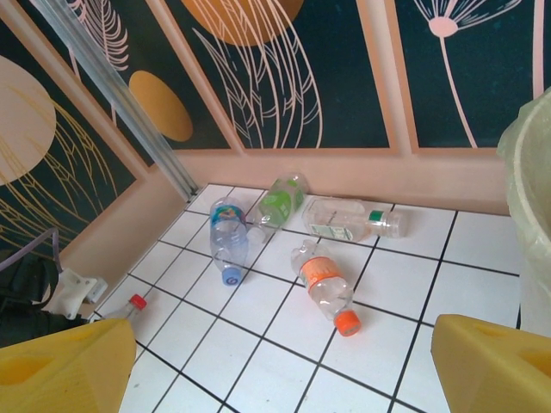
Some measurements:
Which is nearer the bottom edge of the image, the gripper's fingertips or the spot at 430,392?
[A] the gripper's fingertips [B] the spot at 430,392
B
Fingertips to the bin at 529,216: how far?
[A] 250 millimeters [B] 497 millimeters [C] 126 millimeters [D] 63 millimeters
C
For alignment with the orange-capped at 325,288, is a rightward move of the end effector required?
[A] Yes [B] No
A
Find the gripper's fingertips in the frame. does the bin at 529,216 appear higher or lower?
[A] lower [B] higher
B
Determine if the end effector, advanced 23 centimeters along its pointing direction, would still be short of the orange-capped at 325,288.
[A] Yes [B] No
A
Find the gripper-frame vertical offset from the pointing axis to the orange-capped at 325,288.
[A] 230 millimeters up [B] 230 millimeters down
B
